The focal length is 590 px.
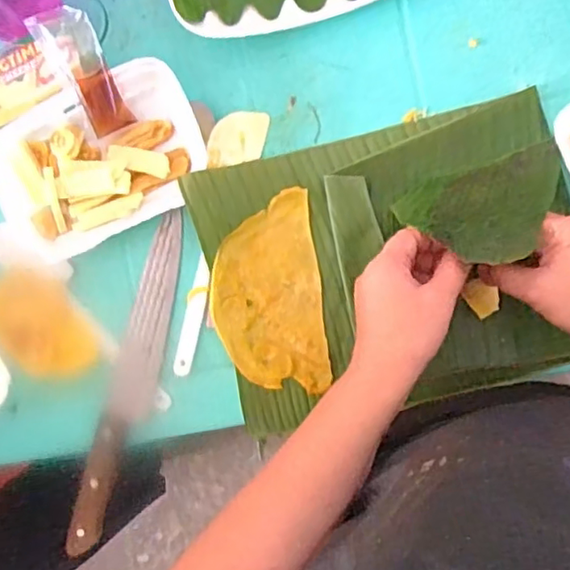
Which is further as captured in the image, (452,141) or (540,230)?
(452,141)

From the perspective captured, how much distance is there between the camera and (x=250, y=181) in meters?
0.502

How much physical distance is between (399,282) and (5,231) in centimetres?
36.1

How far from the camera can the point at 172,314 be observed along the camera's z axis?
52.0 cm

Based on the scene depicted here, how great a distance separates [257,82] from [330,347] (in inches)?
9.28

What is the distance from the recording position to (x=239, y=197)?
502 mm

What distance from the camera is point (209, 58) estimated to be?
1.692ft

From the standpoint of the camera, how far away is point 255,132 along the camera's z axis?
0.506m

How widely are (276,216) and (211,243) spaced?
60 mm

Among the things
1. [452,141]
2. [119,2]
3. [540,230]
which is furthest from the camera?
[119,2]

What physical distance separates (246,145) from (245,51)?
83mm

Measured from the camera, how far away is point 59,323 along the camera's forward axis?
0.537 m

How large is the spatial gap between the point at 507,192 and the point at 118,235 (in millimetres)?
321

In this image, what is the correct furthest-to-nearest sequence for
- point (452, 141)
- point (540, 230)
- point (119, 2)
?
point (119, 2) → point (452, 141) → point (540, 230)

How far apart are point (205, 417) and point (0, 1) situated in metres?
0.373

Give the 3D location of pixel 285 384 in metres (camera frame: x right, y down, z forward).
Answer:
(0.001, 0.086, 0.513)

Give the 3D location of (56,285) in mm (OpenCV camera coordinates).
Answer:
(-206, 0, 528)

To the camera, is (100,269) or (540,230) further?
(100,269)

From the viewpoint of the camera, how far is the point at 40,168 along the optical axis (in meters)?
0.517

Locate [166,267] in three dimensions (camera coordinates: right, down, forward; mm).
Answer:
(-105, -16, 522)

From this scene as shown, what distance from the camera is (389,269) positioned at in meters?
0.400

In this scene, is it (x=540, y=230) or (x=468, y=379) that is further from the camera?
(x=468, y=379)

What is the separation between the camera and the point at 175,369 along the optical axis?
1.695ft
